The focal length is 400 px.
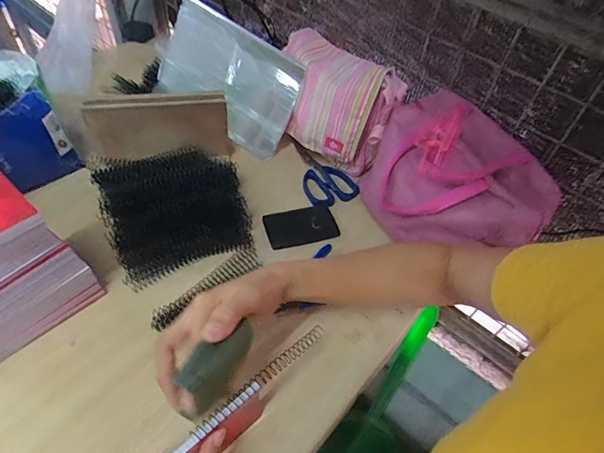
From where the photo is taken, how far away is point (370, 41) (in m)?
0.692

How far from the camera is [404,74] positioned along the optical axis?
2.225 feet

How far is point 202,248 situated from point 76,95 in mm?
469

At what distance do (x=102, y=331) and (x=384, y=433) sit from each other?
1068 mm

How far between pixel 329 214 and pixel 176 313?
0.908ft

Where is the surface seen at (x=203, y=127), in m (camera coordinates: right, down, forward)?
(-0.155, -0.157, 0.636)

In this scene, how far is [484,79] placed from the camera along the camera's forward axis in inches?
23.81

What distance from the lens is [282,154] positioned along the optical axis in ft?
2.394

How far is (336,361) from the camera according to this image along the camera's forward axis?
0.484 meters

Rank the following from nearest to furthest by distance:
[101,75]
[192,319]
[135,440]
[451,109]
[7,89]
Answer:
[192,319] < [135,440] < [451,109] < [7,89] < [101,75]

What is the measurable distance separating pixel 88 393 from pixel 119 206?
0.764ft

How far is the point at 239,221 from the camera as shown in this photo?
58.0 centimetres

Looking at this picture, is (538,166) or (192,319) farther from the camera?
(538,166)

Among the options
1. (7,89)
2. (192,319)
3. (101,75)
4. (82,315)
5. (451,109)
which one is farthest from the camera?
(101,75)

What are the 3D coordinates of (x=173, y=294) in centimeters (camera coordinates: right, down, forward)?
(-16.3, 8.7, 51.3)

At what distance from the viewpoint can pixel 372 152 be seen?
0.689m

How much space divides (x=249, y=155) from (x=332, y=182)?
159 millimetres

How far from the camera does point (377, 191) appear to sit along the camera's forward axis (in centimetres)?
61.6

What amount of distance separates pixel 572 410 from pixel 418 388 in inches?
35.08

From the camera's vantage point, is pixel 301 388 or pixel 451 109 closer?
pixel 301 388

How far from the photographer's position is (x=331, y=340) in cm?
49.8

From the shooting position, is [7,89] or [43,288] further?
[7,89]

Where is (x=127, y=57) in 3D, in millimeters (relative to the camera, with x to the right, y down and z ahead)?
(-386, -373, 888)
